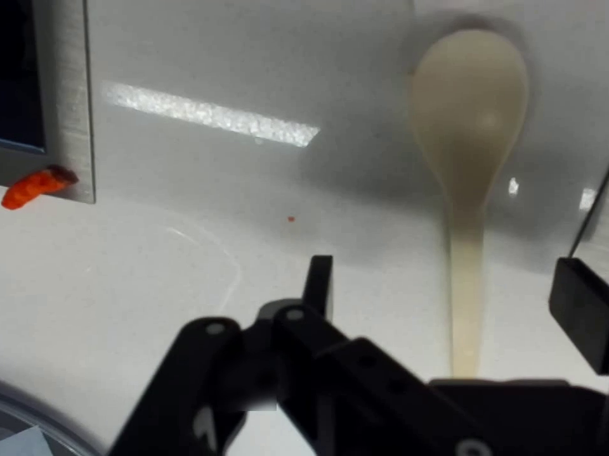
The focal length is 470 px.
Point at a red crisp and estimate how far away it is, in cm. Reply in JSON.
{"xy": [39, 185], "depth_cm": 17.0}
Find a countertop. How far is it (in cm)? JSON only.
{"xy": [73, 279], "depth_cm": 19.5}
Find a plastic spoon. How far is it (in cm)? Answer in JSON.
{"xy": [471, 95], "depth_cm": 14.5}
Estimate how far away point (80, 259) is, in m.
0.19
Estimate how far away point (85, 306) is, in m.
0.20
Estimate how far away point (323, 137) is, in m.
0.16
